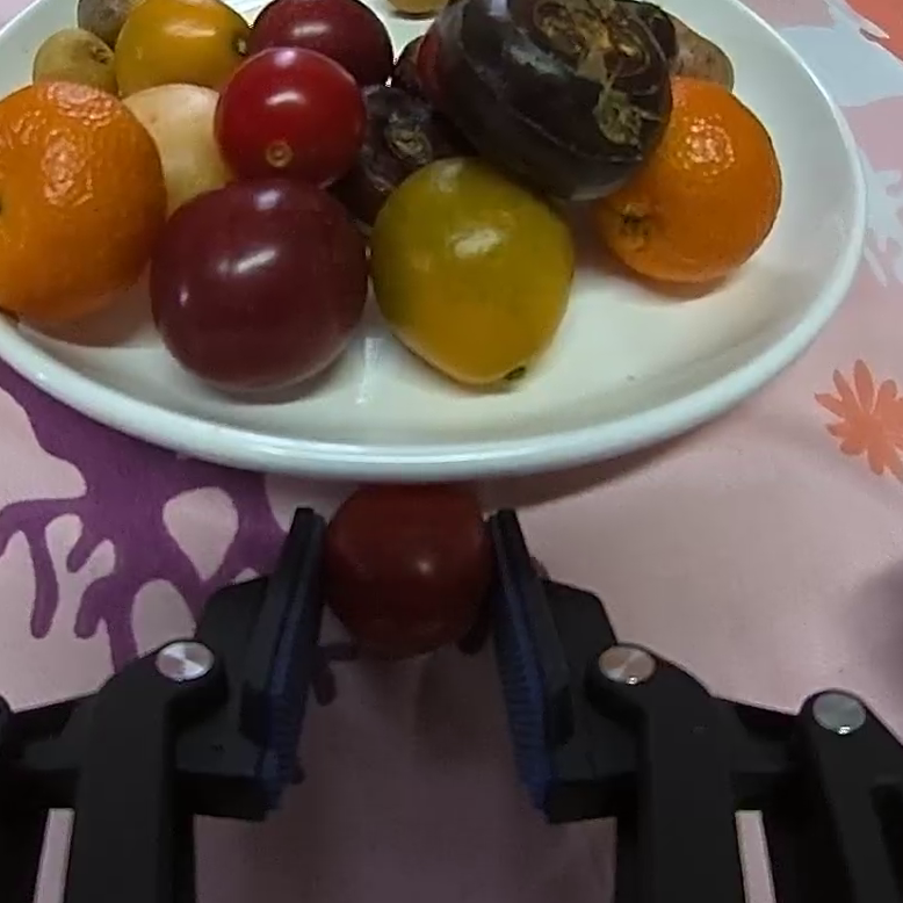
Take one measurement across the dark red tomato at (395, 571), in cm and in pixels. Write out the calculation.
Physical span ≈ 2.6 cm
Edges: (324, 571), (492, 571)
Apparent span = 492 - 324 = 168 px
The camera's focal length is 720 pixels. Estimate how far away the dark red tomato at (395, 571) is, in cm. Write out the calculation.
Depth = focal length · physical span / apparent span = 720 · 2.6 / 168 = 11.1 cm
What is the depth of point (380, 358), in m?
0.145
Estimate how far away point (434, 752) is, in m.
0.107
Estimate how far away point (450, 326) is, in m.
0.128
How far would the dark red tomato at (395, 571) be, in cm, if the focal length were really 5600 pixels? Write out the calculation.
Depth = focal length · physical span / apparent span = 5600 · 2.6 / 168 = 86.7 cm
